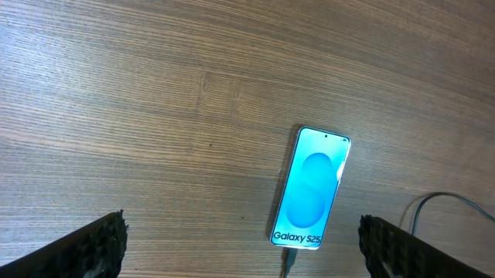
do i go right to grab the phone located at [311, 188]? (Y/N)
Y.

